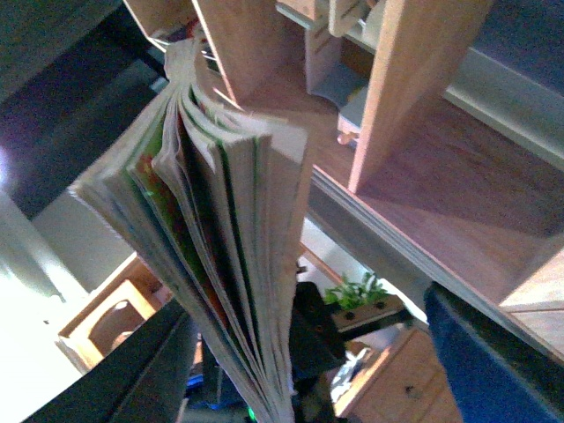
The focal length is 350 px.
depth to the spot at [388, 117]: 19.2 in
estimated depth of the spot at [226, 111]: 3.2 in
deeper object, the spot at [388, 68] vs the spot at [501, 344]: The spot at [388, 68]
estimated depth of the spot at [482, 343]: 3.0 in
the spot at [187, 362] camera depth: 3.5 in
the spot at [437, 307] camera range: 3.7 in
